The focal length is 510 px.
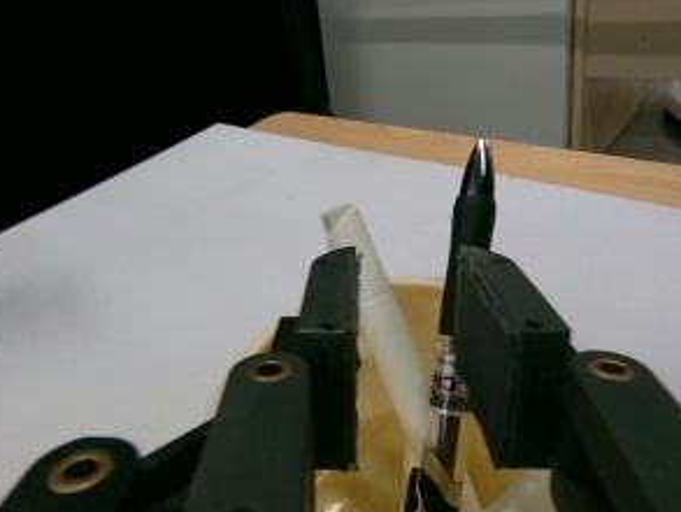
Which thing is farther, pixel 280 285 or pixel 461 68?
pixel 461 68

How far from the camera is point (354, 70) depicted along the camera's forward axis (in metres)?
1.747

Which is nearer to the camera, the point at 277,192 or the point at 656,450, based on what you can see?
the point at 656,450

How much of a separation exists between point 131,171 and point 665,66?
123.4cm

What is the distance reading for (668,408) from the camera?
0.194 feet

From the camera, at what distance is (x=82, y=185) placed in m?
0.976

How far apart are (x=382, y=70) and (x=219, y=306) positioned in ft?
4.936

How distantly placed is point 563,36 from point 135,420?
1365 mm

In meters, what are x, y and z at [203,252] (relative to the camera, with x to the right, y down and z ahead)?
(-0.105, -0.003, 0.395)

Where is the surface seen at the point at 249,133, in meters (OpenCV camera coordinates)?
(-0.105, -0.143, 0.597)

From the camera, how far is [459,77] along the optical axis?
4.957 feet

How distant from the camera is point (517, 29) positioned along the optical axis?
132.6 cm

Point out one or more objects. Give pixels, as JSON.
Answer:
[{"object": "black pen", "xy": [472, 222]}, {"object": "white stick", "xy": [377, 310]}]

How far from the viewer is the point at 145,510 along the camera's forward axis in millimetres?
61

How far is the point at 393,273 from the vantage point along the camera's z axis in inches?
12.61

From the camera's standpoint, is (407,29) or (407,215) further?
(407,29)

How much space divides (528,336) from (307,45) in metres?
1.521

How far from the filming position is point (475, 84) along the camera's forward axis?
58.52 inches
